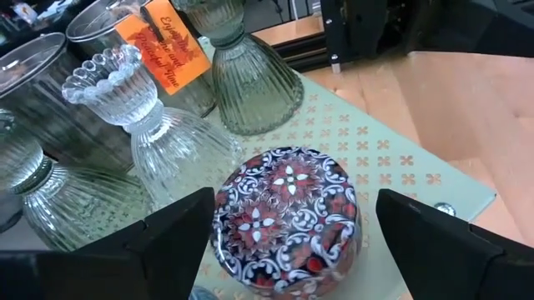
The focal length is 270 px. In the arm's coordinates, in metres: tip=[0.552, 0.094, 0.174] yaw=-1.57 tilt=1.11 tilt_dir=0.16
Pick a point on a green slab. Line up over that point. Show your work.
Green slab: pixel (380, 154)
Spot straight below the gripper: (294, 200)
Gap right in the image: about 0.043 m
Gap up in the image: about 0.040 m
Image right, in the arm's axes = (cos(yaw), sin(yaw)) = (cos(-1.57), sin(-1.57)) = (0.001, -1.000)
Image up, in the arm's axes = (-sin(yaw), cos(yaw)) = (1.000, 0.001)
Move = gap right * image right + gap up * image up = 0.043 * (0.001, -1.000) + 0.040 * (1.000, 0.001) = (0.040, -0.043) m
Target = tip + move = (0.552, 0.094) + (0.040, -0.043) = (0.592, 0.051) m
Length of the move = sqrt(0.040^2 + (-0.043)^2) = 0.059 m
Lined up already (within 0.02 m)? 0.059 >= 0.02, so no
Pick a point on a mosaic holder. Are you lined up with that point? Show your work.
Mosaic holder: pixel (287, 218)
Spot straight below the gripper: (294, 200)
Gap right in the image: about -0.001 m
Gap up in the image: about -0.013 m
Image right, in the arm's axes = (cos(yaw), sin(yaw)) = (cos(-1.57), sin(-1.57)) = (0.001, -1.000)
Image up, in the arm's axes = (-sin(yaw), cos(yaw)) = (1.000, 0.001)
Move = gap right * image right + gap up * image up = -0.001 * (0.001, -1.000) + (-0.013) * (1.000, 0.001) = (-0.013, 0.001) m
Target = tip + move = (0.552, 0.094) + (-0.013, 0.001) = (0.539, 0.095) m
Length of the move = sqrt((-0.013)^2 + 0.001^2) = 0.013 m
Lined up (within 0.02 m)? 0.013 < 0.02, so yes
